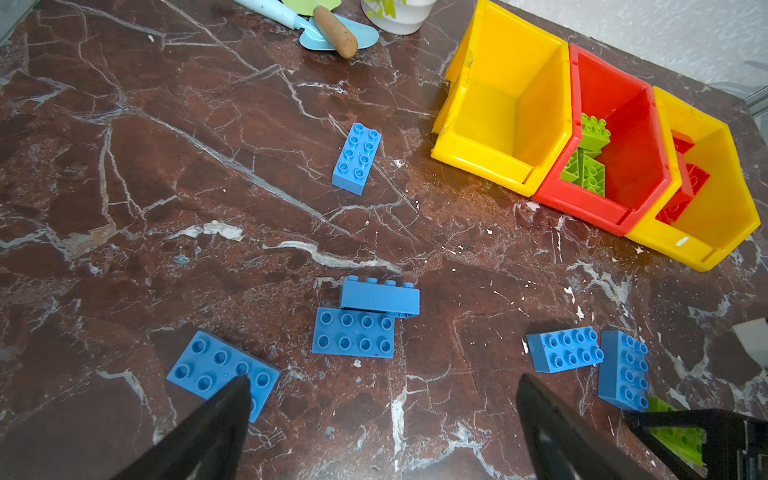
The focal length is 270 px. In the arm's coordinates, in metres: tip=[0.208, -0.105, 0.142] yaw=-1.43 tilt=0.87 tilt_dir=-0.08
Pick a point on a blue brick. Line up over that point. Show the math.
Blue brick: pixel (350, 332)
Where the gripper would land: (336, 371)
Gap right in the image ≈ 0.008 m
Gap up in the image ≈ 0.027 m
Image right, in the arm's axes = (cos(yaw), sin(yaw)) = (cos(-1.43), sin(-1.43)) = (0.140, -0.990)
Image up, in the arm's axes = (-sin(yaw), cos(yaw)) = (0.990, 0.140)
Move = gap right × image right + gap up × image up = 0.008 × (0.140, -0.990) + 0.027 × (0.990, 0.140) = (0.028, -0.004) m
New position = tip + move = (0.208, -0.105) + (0.028, -0.004) = (0.236, -0.109) m
Length of the move = √(0.028² + (-0.004)²) = 0.028 m
Lined up before the move (within 0.02 m)? 0.028 ≥ 0.02, so no
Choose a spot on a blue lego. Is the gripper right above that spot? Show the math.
Blue lego: pixel (364, 139)
Where the gripper would land: (336, 371)
Gap right in the image ≈ 0.014 m
Gap up in the image ≈ 0.203 m
Image right, in the arm's axes = (cos(yaw), sin(yaw)) = (cos(-1.43), sin(-1.43)) = (0.140, -0.990)
Image up, in the arm's axes = (-sin(yaw), cos(yaw)) = (0.990, 0.140)
Move = gap right × image right + gap up × image up = 0.014 × (0.140, -0.990) + 0.203 × (0.990, 0.140) = (0.203, 0.015) m
New position = tip + move = (0.208, -0.105) + (0.203, 0.015) = (0.411, -0.090) m
Length of the move = √(0.203² + 0.015²) = 0.204 m
Lined up (within 0.02 m)? 0.204 ≥ 0.02, so no
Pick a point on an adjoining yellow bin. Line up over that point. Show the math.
Adjoining yellow bin: pixel (505, 121)
Where the gripper would land: (336, 371)
Gap right in the image ≈ 0.205 m
Gap up in the image ≈ 0.281 m
Image right, in the arm's axes = (cos(yaw), sin(yaw)) = (cos(-1.43), sin(-1.43)) = (0.140, -0.990)
Image up, in the arm's axes = (-sin(yaw), cos(yaw)) = (0.990, 0.140)
Move = gap right × image right + gap up × image up = 0.205 × (0.140, -0.990) + 0.281 × (0.990, 0.140) = (0.307, -0.164) m
New position = tip + move = (0.208, -0.105) + (0.307, -0.164) = (0.515, -0.269) m
Length of the move = √(0.307² + (-0.164)²) = 0.348 m
Lined up before the move (within 0.02 m)? 0.348 ≥ 0.02, so no
